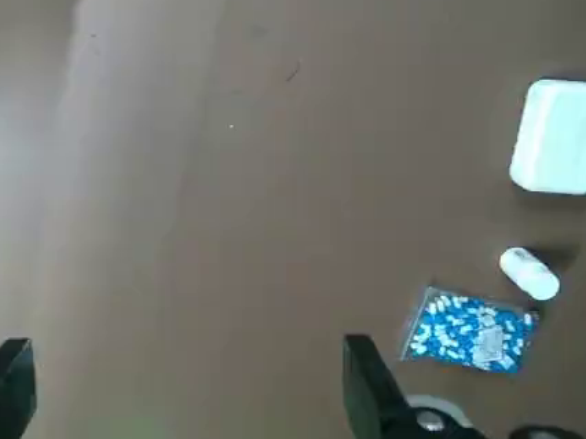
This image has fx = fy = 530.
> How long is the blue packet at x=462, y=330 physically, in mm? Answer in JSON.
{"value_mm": 134}
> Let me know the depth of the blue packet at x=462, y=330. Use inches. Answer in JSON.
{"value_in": 23.0}
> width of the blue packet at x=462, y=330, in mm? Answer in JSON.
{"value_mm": 79}
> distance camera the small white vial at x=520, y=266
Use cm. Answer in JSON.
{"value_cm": 54.4}
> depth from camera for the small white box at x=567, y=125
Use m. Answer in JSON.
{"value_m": 0.496}
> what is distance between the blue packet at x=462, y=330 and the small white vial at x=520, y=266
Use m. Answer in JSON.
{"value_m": 0.099}
